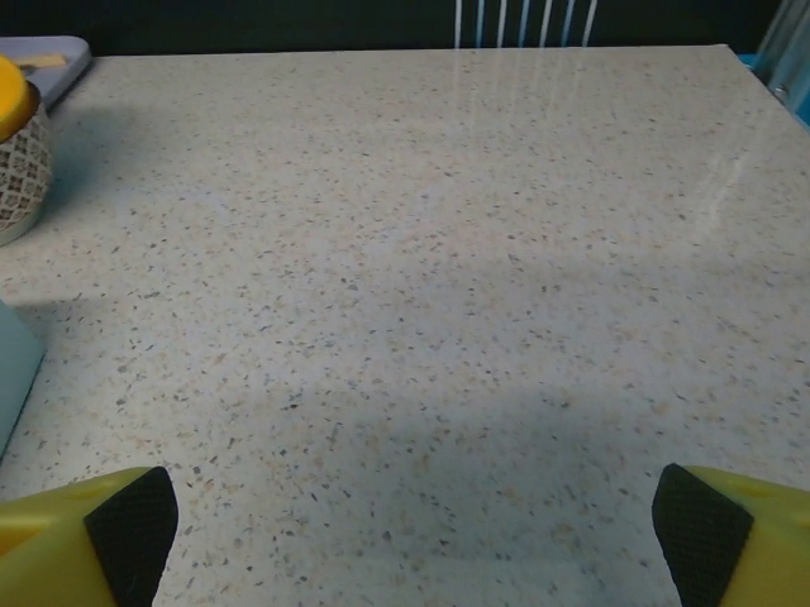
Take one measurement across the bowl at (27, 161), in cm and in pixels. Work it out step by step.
Actual size ~ 7.9 cm
Edges: (26, 81), (26, 230)
Apparent size = 230 - 81 = 149 px
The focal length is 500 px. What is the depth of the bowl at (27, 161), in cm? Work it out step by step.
Depth = focal length * actual size / apparent size = 500 * 7.9 / 149 = 26.5 cm
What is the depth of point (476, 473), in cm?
18.6
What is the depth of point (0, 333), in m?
0.20
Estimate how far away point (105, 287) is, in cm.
25.3
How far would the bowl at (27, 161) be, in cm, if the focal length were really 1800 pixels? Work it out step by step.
Depth = focal length * actual size / apparent size = 1800 * 7.9 / 149 = 95.4 cm
